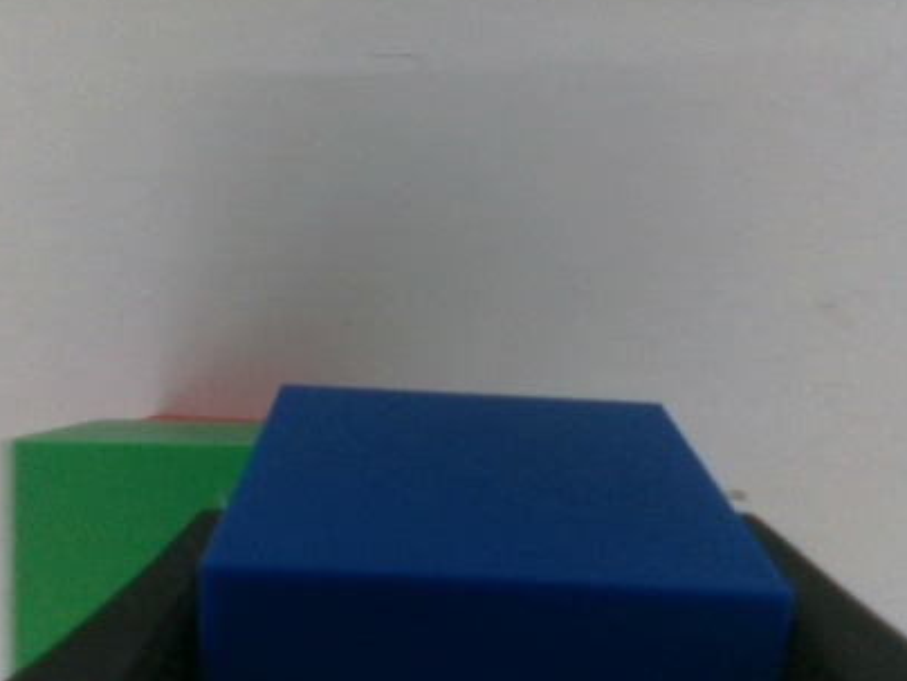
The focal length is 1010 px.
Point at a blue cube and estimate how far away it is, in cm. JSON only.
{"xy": [483, 563], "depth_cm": 10.3}
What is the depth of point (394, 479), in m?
0.123
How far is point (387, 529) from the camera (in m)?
0.108
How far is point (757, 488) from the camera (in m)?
0.283
